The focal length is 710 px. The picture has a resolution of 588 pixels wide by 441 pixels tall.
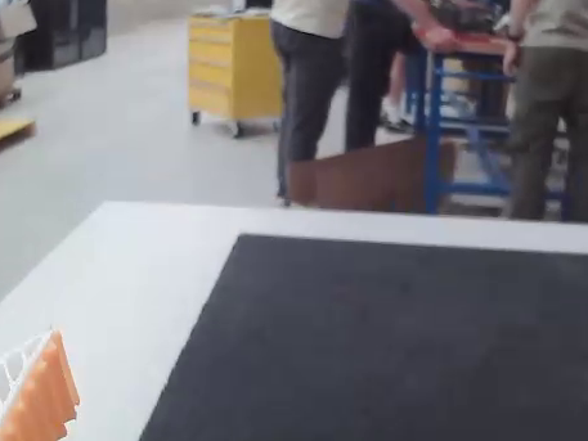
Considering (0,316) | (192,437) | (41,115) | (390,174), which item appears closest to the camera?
(192,437)

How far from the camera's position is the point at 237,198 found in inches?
119.32

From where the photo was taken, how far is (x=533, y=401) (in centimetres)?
60.3

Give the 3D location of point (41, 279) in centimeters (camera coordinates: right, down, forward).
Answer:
(-32.2, 7.3, 84.4)

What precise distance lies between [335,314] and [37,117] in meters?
4.28

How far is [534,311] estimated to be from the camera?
0.77 m

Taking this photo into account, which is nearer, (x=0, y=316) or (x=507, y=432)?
(x=507, y=432)

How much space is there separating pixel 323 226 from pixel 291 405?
45.5 cm

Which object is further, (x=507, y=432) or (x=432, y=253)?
(x=432, y=253)

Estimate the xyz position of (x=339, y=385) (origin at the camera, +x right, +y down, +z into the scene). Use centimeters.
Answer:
(4.0, 15.0, 63.7)

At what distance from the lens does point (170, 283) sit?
33.32 inches

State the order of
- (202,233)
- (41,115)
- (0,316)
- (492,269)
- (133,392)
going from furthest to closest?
1. (41,115)
2. (202,233)
3. (492,269)
4. (0,316)
5. (133,392)

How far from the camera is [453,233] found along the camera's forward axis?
3.331 ft

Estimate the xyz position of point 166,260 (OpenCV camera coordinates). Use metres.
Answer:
(-0.166, 0.051, 0.912)

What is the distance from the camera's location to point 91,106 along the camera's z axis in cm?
480.7

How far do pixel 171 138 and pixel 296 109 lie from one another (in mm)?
1502

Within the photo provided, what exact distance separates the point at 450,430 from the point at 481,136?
3.28m

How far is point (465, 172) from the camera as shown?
3.30 meters

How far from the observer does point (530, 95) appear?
232.6 cm

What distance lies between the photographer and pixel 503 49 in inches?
94.41

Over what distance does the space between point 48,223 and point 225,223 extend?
1933 millimetres

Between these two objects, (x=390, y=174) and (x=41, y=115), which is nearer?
(x=390, y=174)

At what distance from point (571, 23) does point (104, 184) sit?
84.06 inches
